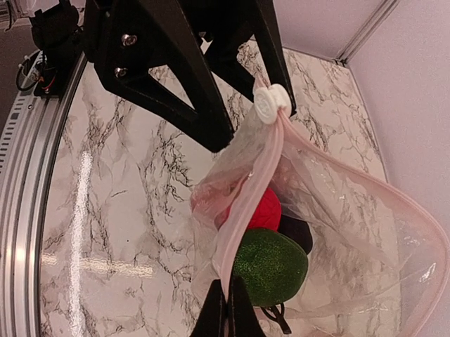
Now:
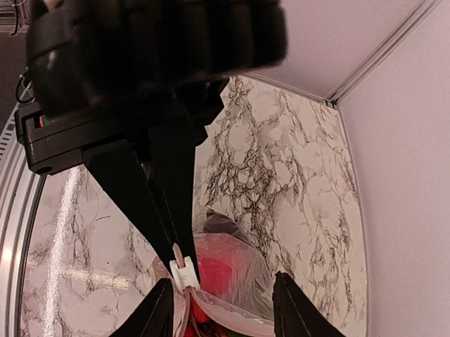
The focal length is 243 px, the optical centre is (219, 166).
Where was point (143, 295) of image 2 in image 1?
[169, 270]
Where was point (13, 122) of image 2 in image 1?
[16, 111]
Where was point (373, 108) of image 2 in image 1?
[385, 63]
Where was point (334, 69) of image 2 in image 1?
[340, 27]
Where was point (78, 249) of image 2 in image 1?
[95, 230]
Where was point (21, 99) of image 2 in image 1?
[22, 87]
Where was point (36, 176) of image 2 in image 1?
[45, 160]
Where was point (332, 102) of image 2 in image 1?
[342, 62]
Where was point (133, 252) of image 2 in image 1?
[154, 226]
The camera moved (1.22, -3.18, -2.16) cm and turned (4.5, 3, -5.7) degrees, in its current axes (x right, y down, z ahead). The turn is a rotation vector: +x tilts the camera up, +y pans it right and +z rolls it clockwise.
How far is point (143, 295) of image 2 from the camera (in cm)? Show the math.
Same point in image 1: (169, 270)
Lens distortion: too large to triangulate
Depth by eye ≈ 32.7 cm
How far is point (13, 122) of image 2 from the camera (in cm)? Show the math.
Same point in image 1: (16, 111)
Lens distortion: too large to triangulate
Depth by eye ≈ 35.7 cm
